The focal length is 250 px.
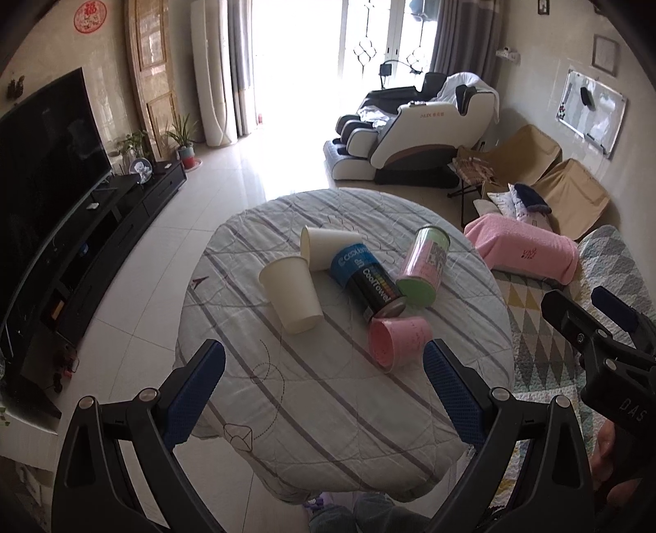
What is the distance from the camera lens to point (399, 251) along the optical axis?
44.5 cm

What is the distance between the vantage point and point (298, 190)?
1.796 m

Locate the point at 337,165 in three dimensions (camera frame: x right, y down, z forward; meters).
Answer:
(0.114, -0.783, 1.781)

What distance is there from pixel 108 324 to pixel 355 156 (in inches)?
77.80

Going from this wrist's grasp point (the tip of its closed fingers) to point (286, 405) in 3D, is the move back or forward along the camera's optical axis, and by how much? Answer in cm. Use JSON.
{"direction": "forward", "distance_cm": 14.3}

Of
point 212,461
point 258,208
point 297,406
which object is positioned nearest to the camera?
point 297,406

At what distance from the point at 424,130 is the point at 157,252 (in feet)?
6.407

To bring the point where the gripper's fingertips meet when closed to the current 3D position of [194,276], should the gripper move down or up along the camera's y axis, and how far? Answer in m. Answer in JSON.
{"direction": "up", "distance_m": 0.024}

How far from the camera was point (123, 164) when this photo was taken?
137.3 centimetres

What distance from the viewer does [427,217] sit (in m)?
0.510

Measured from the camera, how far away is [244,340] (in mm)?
324

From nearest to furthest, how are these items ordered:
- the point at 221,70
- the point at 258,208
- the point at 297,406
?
the point at 297,406 < the point at 258,208 < the point at 221,70

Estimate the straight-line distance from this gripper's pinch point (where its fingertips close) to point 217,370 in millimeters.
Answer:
57

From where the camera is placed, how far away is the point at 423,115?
1363 mm

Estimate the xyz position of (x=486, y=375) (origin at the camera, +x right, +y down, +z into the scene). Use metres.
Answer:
(0.244, 0.158, 0.295)

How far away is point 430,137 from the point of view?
1515mm

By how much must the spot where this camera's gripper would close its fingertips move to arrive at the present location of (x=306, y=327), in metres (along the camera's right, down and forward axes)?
(-0.021, 0.041, 0.197)

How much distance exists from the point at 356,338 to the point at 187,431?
0.947 ft

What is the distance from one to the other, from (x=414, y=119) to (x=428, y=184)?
0.654 meters

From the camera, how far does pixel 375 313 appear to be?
0.313 meters

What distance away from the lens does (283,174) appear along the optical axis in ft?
6.355

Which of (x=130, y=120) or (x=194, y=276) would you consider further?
(x=130, y=120)

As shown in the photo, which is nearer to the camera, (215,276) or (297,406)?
(297,406)

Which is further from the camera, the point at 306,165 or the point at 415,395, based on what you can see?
the point at 306,165

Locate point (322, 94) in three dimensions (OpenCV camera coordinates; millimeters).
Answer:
(1, -2136, 2534)

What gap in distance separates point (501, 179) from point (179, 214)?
2406mm

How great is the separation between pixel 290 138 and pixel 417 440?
9.019 feet
